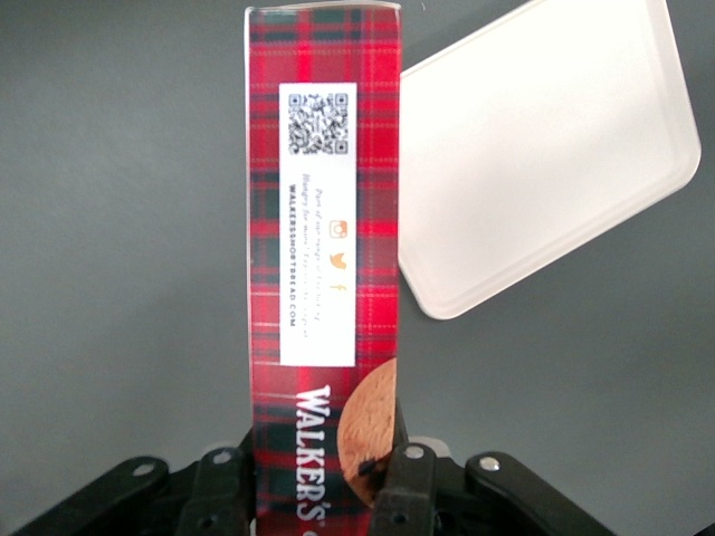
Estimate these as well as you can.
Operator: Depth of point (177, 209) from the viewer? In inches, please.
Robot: About 17.1 in.
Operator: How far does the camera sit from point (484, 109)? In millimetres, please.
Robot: About 459 mm.
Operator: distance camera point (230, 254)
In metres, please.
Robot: About 0.454 m.
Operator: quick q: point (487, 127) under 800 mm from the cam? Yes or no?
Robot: Yes.
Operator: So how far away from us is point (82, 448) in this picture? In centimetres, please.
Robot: About 47.6 cm.
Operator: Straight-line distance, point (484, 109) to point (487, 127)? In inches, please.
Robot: About 0.7 in.
